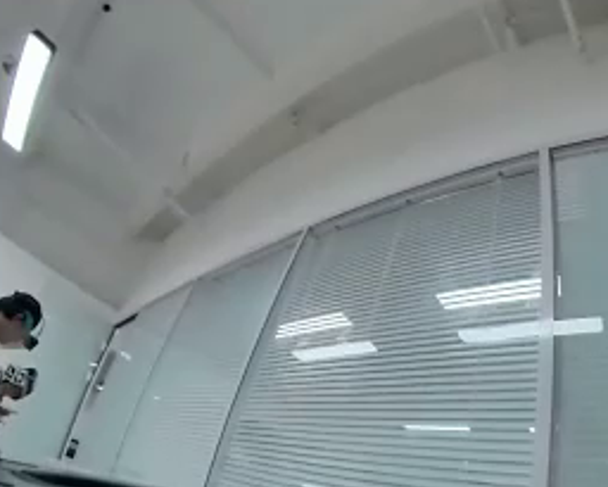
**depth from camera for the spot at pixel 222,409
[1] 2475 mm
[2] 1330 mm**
2

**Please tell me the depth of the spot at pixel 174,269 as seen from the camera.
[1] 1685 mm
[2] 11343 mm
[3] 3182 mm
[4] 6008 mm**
3

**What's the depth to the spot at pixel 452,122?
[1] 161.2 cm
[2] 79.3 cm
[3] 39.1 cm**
1

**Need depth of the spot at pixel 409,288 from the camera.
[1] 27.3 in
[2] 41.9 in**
2

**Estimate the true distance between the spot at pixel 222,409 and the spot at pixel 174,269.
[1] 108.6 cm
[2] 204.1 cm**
2

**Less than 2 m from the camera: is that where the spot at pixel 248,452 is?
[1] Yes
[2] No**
1

